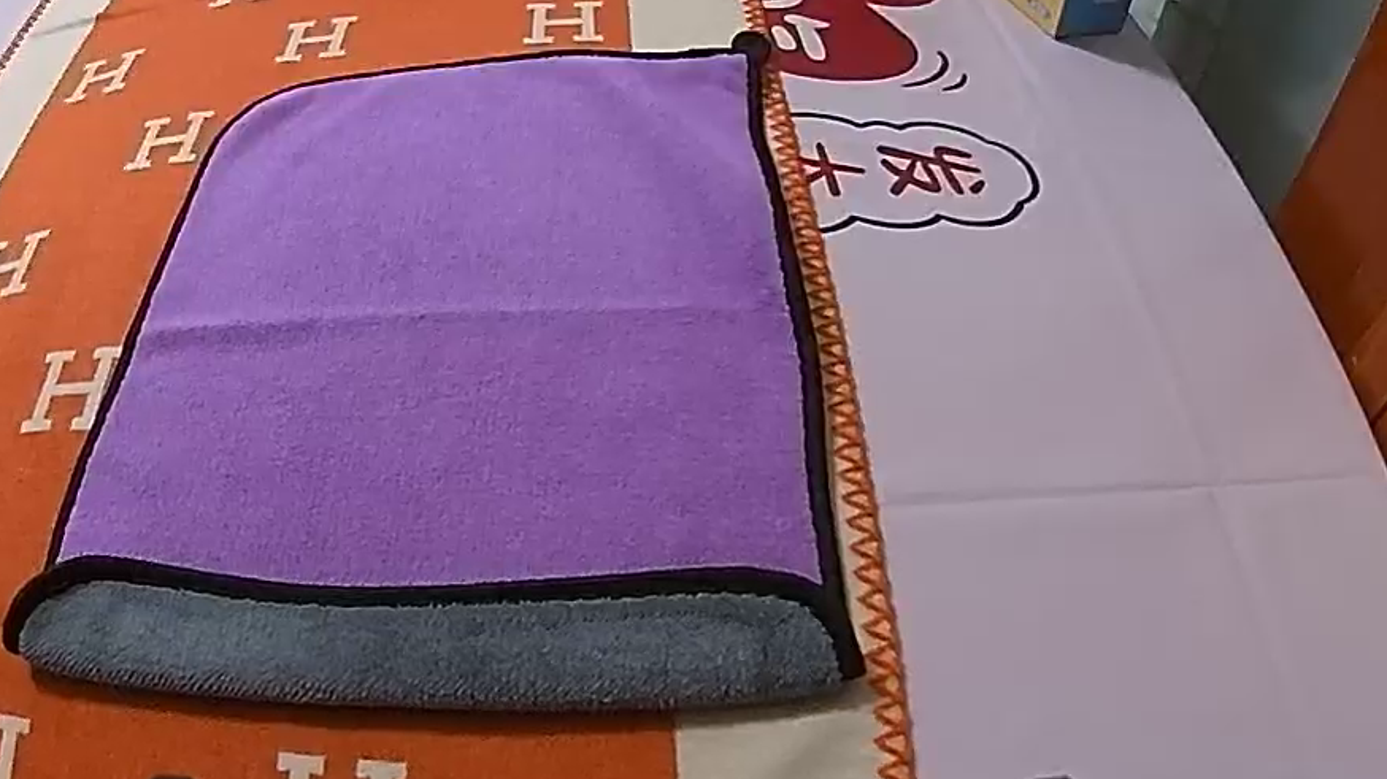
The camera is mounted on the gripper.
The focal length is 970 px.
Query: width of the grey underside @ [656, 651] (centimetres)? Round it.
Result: 3 cm
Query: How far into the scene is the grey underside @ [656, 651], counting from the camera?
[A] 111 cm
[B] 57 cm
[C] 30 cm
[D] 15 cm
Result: C
